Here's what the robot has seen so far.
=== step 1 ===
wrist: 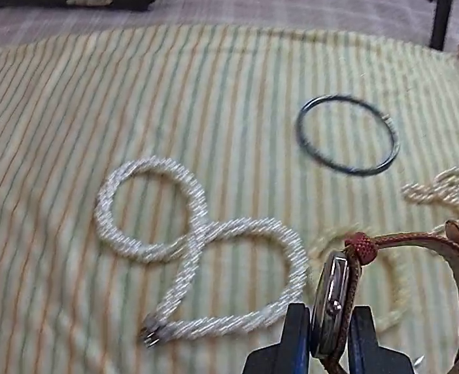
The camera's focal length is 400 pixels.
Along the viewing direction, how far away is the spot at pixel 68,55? 0.295 metres
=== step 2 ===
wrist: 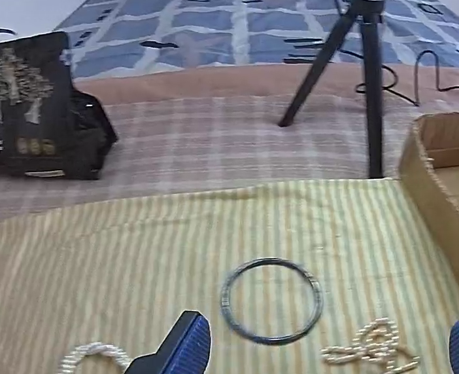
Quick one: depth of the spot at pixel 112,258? 0.313 metres
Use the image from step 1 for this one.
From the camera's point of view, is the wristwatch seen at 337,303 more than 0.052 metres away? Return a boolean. true
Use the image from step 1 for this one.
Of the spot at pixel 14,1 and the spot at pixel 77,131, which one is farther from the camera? the spot at pixel 14,1
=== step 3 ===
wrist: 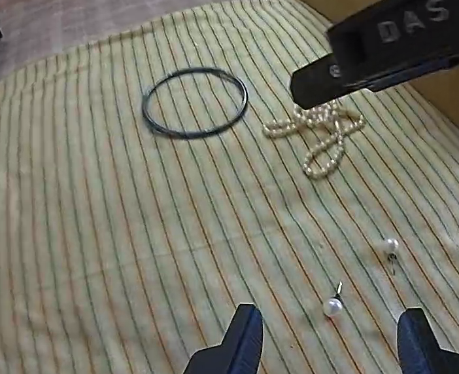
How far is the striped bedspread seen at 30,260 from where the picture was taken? 0.196 metres
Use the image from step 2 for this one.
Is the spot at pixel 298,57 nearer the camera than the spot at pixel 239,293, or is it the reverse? the spot at pixel 239,293
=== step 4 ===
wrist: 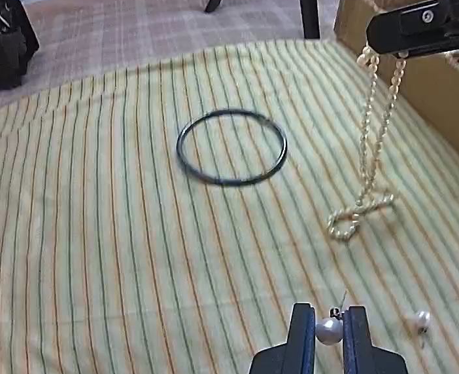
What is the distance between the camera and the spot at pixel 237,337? 0.174 metres
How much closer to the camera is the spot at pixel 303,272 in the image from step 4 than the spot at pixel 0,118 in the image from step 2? 0.169 metres
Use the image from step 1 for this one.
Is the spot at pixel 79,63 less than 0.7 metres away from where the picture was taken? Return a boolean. true
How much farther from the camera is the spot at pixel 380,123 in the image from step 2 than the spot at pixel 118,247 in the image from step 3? 0.156 metres
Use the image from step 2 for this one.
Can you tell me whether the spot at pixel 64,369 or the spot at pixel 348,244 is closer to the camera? the spot at pixel 64,369
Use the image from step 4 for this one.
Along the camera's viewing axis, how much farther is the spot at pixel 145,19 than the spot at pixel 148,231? 0.177 metres
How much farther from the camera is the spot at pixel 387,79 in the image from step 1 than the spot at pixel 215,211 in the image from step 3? 0.087 metres
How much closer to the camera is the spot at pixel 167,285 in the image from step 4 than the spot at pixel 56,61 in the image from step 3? 0.107 metres
